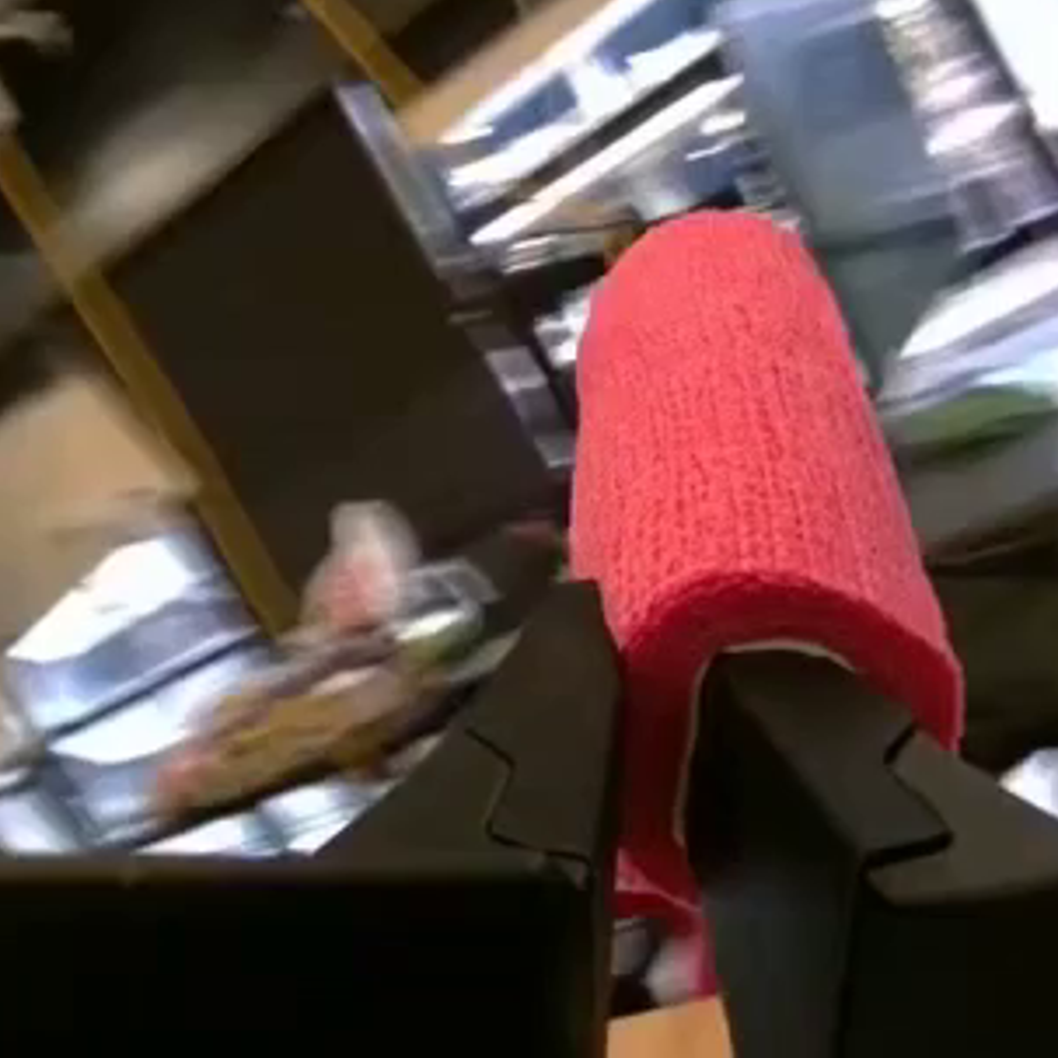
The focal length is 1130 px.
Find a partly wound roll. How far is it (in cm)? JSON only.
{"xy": [741, 515], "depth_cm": 9.2}
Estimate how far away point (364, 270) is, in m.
3.606
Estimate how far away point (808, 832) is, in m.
0.065
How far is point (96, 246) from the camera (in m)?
3.871
